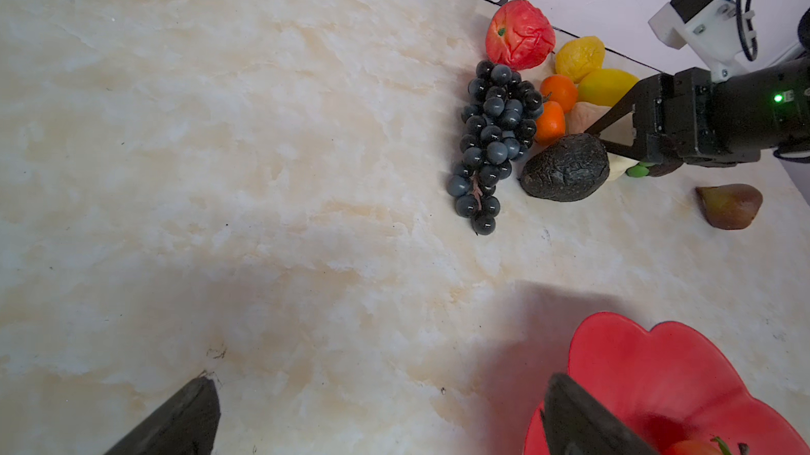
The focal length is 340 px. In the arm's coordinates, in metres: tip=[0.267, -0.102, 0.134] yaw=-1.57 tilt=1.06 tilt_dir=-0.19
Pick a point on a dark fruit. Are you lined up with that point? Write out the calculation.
Dark fruit: at (465, 203)
Going straight down, the gripper lands at: (306, 417)
Offset right in the image ≈ 0.115 m
Offset up in the image ≈ 0.144 m
Image right, in the arm's axes = (cos(yaw), sin(yaw)) = (cos(-1.57), sin(-1.57)) = (0.001, -1.000)
Image up, in the arm's axes = (-sin(yaw), cos(yaw)) = (1.000, 0.001)
Move = offset right × image right + offset up × image up = 0.115 × (0.001, -1.000) + 0.144 × (1.000, 0.001) = (0.144, -0.115) m
New position = tip + move = (0.267, -0.102) + (0.144, -0.115) = (0.411, -0.217) m
Length of the move = √(0.144² + (-0.115)²) = 0.184 m
Lined up (within 0.02 m)? 0.184 ≥ 0.02, so no
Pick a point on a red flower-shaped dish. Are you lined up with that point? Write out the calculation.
Red flower-shaped dish: at (660, 376)
Going straight down, the gripper lands at: (306, 417)
Offset right in the image ≈ 0.255 m
Offset up in the image ≈ 0.024 m
Image right, in the arm's axes = (cos(yaw), sin(yaw)) = (cos(-1.57), sin(-1.57)) = (0.001, -1.000)
Image up, in the arm's axes = (-sin(yaw), cos(yaw)) = (1.000, 0.001)
Move = offset right × image right + offset up × image up = 0.255 × (0.001, -1.000) + 0.024 × (1.000, 0.001) = (0.024, -0.255) m
New position = tip + move = (0.267, -0.102) + (0.024, -0.255) = (0.291, -0.357) m
Length of the move = √(0.024² + (-0.255)²) = 0.256 m
Lined up (within 0.02 m)? 0.256 ≥ 0.02, so no
